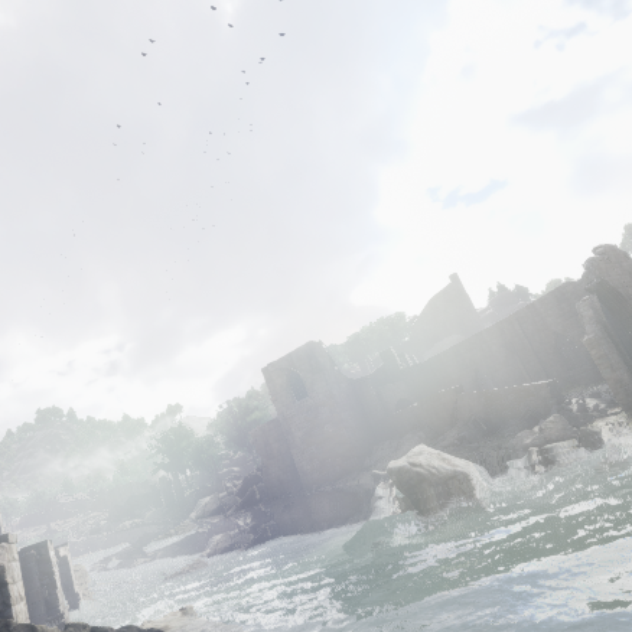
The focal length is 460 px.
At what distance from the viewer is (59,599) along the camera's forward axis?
702 inches

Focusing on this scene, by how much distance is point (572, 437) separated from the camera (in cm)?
2262

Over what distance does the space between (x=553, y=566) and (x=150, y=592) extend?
2113 cm

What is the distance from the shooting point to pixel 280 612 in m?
15.0

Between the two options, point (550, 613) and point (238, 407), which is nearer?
point (550, 613)

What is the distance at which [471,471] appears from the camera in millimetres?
22755

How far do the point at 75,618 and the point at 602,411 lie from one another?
27.0 metres

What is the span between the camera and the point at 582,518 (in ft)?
53.0

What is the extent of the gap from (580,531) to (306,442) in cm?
2574

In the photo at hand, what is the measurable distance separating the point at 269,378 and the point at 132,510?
44.6m

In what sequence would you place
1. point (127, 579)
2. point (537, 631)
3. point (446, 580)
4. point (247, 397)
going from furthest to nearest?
point (247, 397) > point (127, 579) > point (446, 580) > point (537, 631)

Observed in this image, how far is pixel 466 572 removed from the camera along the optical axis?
49.0ft

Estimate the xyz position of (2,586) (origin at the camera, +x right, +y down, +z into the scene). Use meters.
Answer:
(-7.51, 6.51, 9.87)

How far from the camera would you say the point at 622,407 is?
75.0ft

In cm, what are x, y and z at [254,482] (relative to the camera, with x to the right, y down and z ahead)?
(-649, 1744, 4621)

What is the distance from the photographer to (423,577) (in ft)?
51.0

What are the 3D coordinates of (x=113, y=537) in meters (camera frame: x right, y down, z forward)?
(-30.01, 32.96, 63.17)

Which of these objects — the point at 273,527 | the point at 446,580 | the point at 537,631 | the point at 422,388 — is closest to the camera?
the point at 537,631

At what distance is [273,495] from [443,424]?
18.1 meters

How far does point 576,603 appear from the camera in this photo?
10.5 metres

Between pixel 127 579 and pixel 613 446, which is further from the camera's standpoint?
pixel 127 579

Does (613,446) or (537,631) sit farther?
(613,446)

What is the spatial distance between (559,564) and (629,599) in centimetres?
325
